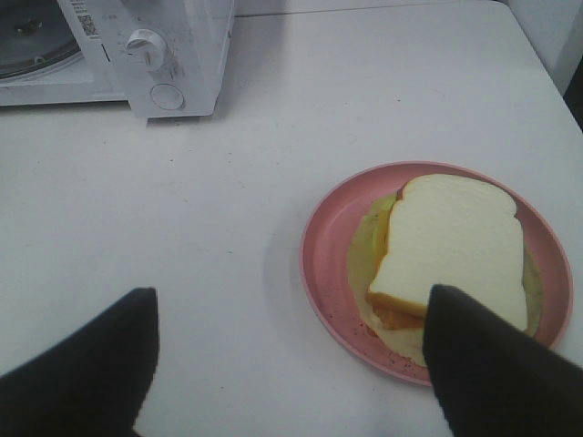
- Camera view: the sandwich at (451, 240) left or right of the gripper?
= right
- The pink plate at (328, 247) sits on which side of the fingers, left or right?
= right
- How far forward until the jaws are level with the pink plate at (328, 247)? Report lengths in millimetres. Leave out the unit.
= 266
